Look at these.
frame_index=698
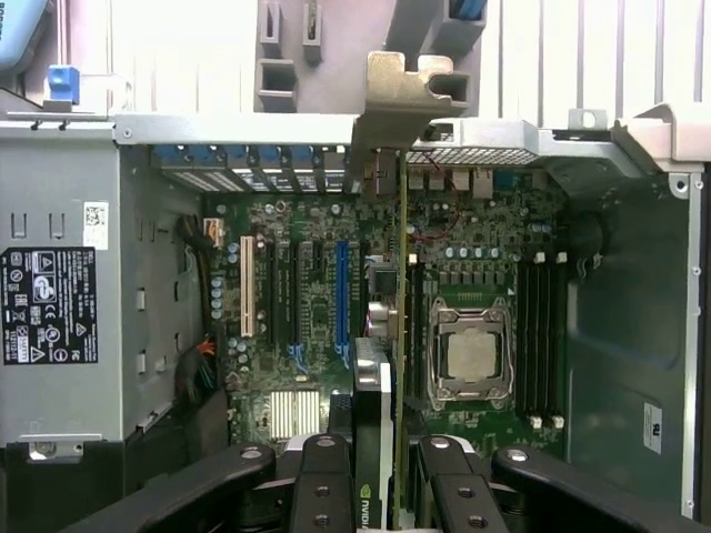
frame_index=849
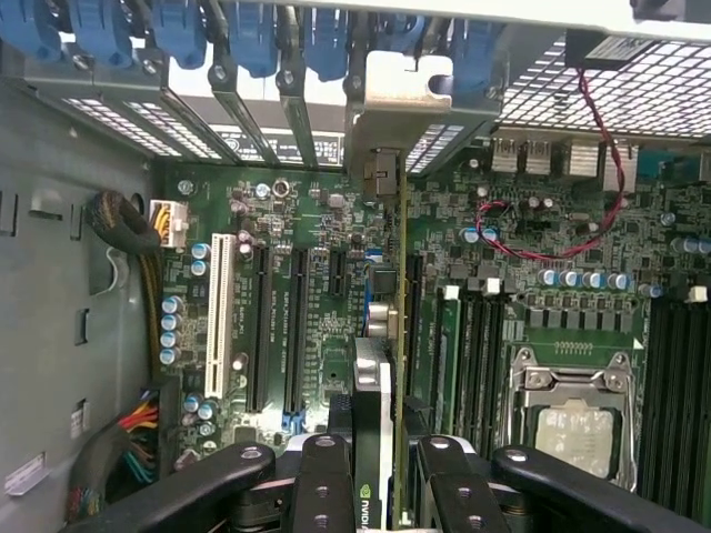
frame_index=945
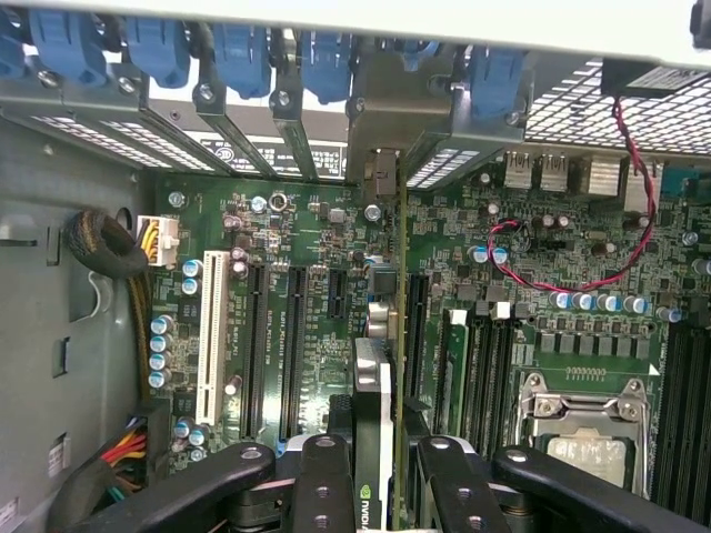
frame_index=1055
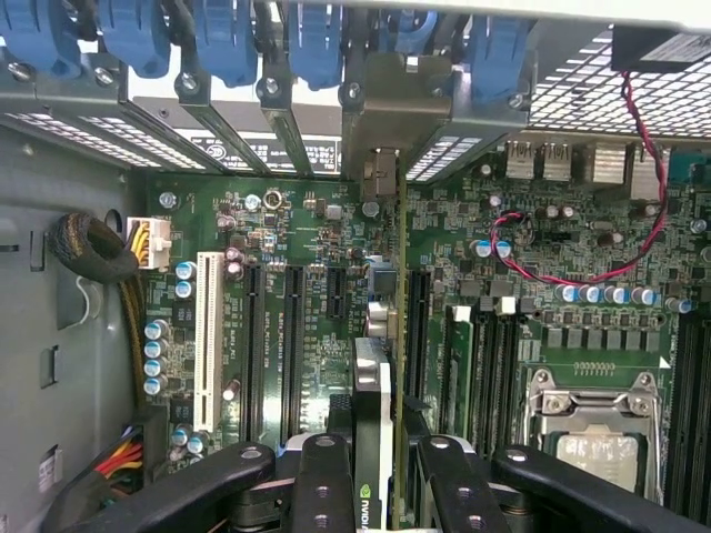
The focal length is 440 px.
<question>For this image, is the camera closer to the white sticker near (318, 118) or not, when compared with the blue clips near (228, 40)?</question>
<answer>no</answer>
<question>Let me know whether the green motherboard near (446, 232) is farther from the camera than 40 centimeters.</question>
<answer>no</answer>
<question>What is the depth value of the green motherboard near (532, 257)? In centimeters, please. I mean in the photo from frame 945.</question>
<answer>The green motherboard near (532, 257) sits about 22.9 centimeters away.</answer>
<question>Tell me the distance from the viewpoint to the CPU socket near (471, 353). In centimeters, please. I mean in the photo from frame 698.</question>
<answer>39.0 centimeters.</answer>
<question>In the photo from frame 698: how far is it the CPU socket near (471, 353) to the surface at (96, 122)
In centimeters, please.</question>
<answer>Estimated: 32.9 centimeters.</answer>
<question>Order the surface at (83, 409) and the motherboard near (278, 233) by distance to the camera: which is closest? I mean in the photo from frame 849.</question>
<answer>The surface at (83, 409), by the look of it.</answer>
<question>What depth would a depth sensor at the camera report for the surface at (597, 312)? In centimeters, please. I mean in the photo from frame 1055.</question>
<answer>Roughly 22.5 centimeters.</answer>
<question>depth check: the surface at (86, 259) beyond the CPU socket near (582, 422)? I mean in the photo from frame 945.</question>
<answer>no</answer>
